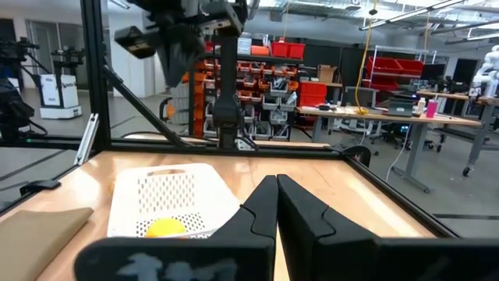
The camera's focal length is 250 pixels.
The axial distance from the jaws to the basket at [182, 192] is 286 millimeters.
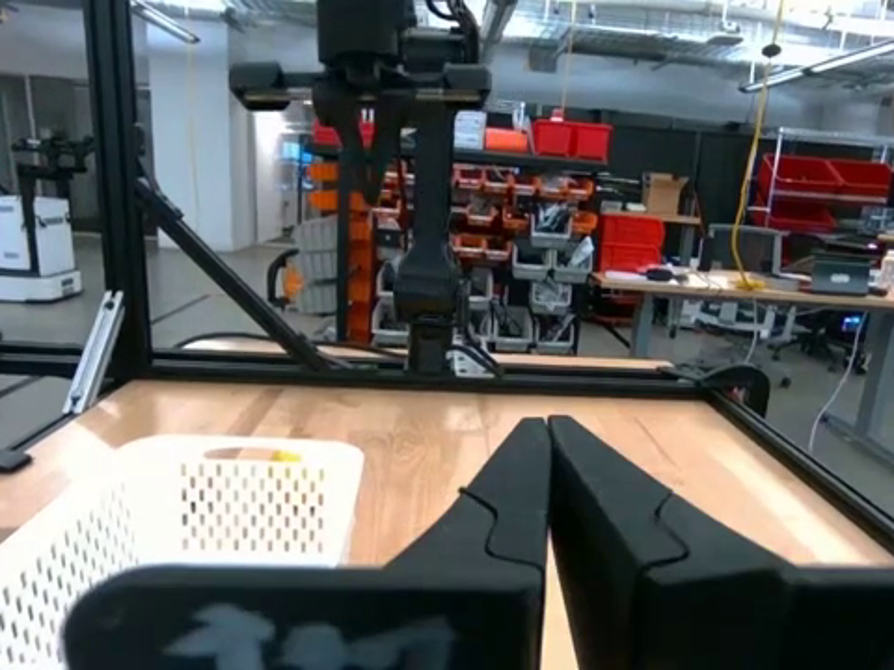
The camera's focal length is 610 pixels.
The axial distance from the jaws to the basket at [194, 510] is 223 millimeters.
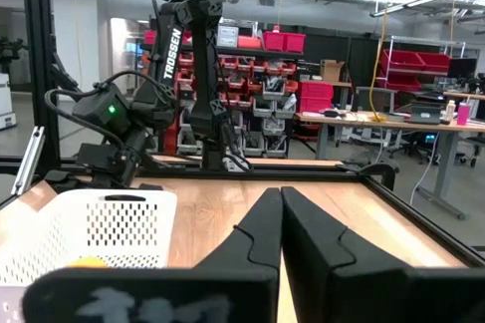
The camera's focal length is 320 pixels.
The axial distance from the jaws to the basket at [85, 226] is 265 millimeters.
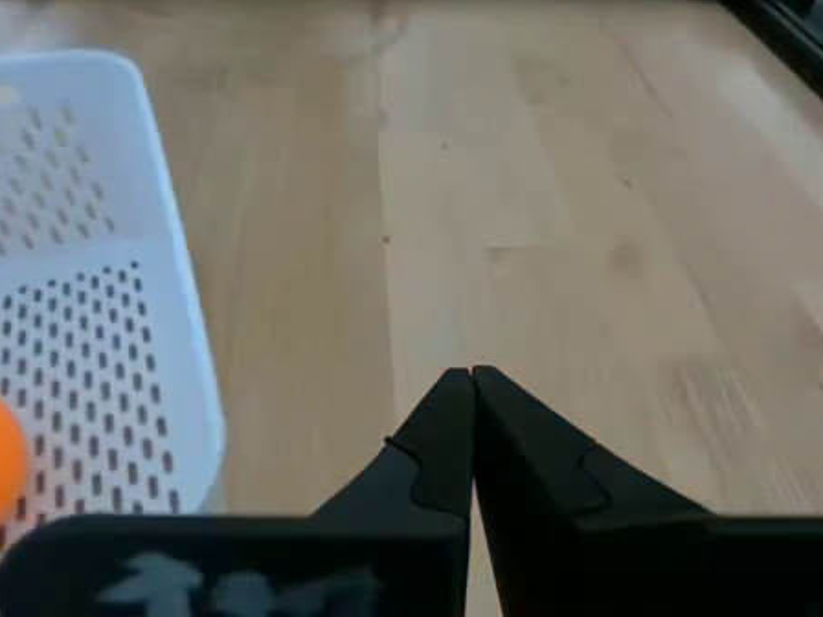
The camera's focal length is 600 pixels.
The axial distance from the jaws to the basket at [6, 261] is 141 millimeters.
